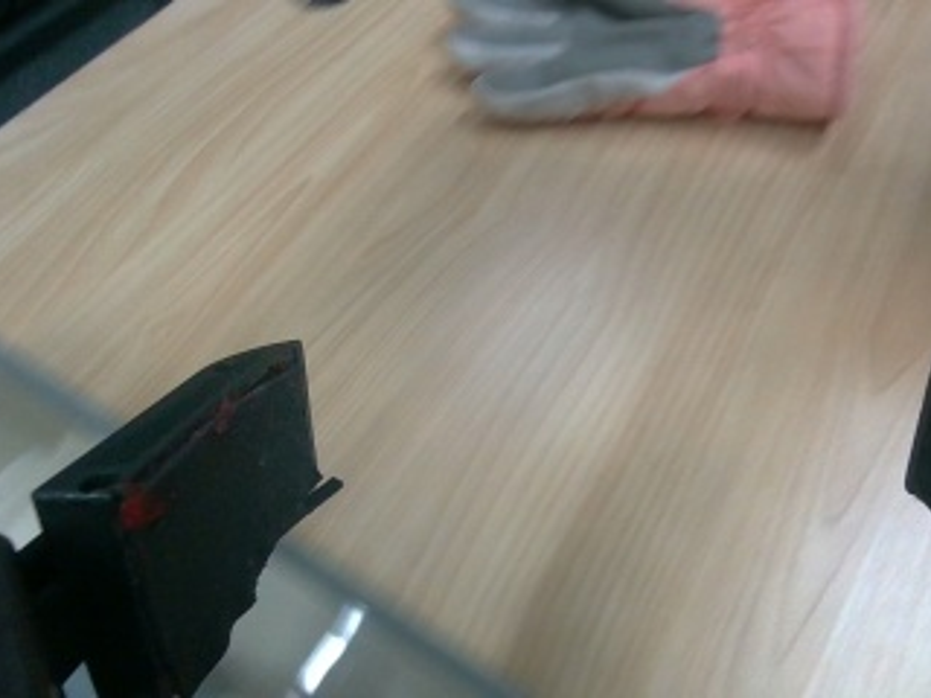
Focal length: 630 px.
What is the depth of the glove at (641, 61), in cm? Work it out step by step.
Real size: about 19.1 cm
Edge pixels: (458, 61), (850, 61)
Size in the image = 850 - 458 = 392 px
Distance from the camera = focal length * real size / size in the image = 630 * 19.1 / 392 = 30.7 cm
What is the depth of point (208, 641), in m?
0.07
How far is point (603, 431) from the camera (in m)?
0.24
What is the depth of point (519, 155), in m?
0.32
